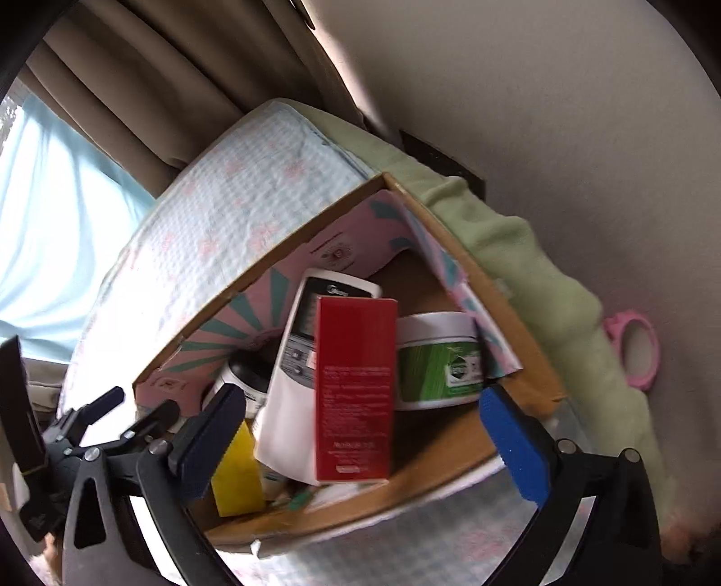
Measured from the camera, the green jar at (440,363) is 0.15 m away.
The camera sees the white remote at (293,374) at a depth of 0.18 m.
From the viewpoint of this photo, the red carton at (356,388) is 0.14 m away.
